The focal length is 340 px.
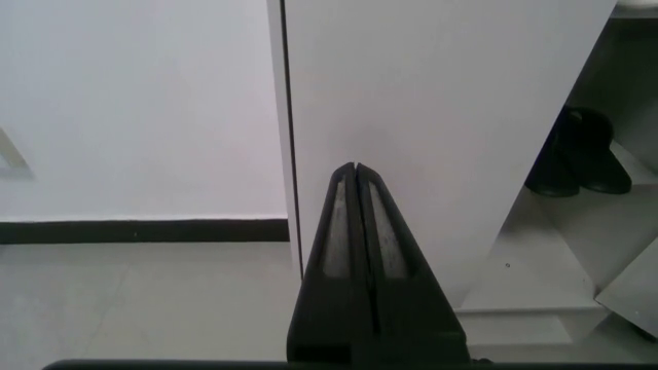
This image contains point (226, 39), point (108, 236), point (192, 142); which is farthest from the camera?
point (108, 236)

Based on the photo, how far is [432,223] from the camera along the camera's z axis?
335mm

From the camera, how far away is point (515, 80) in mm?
238

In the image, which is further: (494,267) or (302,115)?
(494,267)

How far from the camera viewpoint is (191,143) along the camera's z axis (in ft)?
1.824

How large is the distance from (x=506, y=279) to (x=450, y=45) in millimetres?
414

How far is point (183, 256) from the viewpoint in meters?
0.674

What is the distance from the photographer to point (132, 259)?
667mm

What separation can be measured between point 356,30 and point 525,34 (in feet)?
0.365

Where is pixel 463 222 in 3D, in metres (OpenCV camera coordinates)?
(0.135, 0.032, 0.338)

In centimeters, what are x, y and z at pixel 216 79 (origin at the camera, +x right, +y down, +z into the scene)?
(-16.1, -15.9, 48.6)

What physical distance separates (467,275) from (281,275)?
35.7cm

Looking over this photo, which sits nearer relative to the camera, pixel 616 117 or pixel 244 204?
pixel 616 117

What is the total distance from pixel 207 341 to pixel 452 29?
0.565 meters

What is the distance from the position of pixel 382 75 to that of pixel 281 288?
0.491 meters

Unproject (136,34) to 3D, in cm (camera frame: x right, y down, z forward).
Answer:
(-25.4, -20.7, 44.4)

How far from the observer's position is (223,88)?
1.621ft

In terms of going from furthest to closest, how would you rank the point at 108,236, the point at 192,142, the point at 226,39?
1. the point at 108,236
2. the point at 192,142
3. the point at 226,39

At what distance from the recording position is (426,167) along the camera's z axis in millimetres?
285

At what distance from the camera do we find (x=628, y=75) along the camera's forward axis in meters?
0.440

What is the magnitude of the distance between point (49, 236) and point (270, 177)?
485 mm

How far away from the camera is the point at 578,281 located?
0.503m

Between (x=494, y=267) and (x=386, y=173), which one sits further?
(x=494, y=267)
